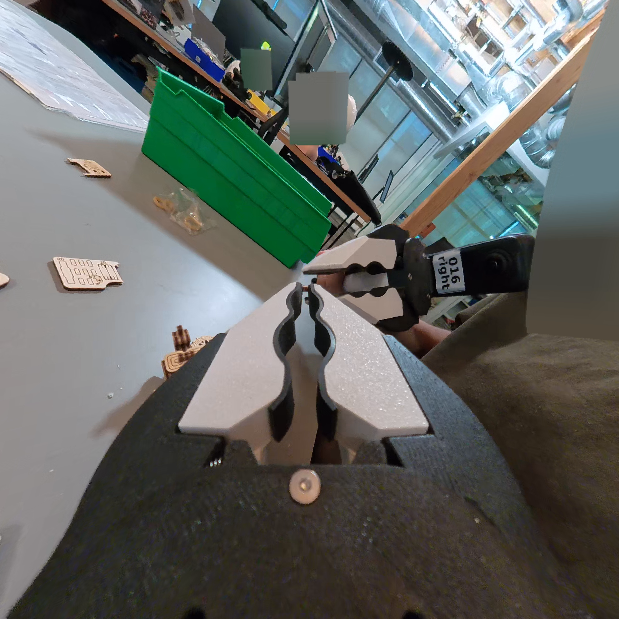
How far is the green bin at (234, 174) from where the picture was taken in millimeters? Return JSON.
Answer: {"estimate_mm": 360}
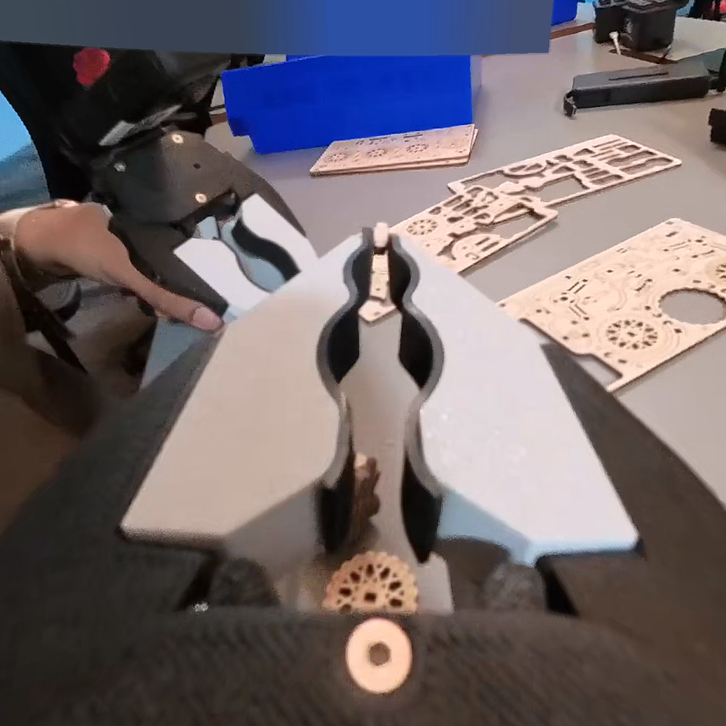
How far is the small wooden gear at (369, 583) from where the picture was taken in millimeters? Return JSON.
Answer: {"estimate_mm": 209}
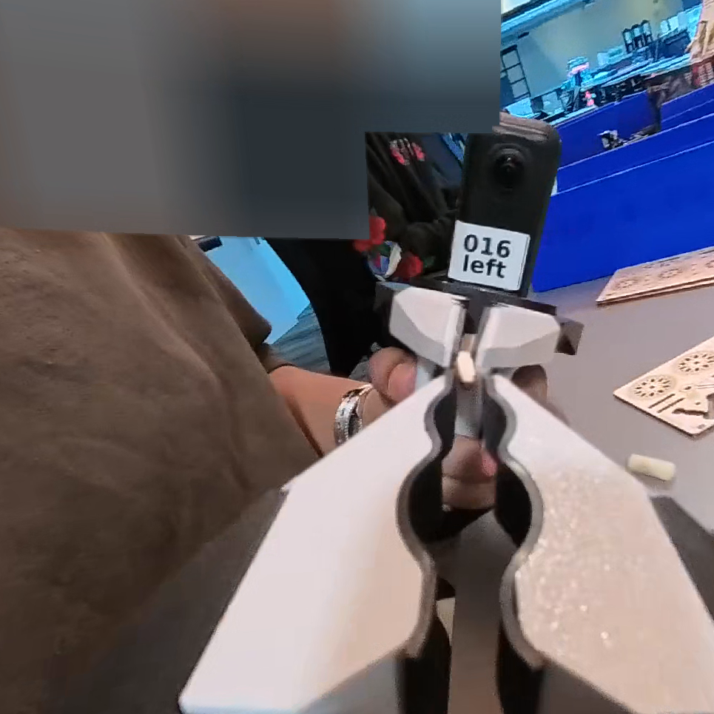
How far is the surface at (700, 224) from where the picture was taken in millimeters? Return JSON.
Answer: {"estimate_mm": 552}
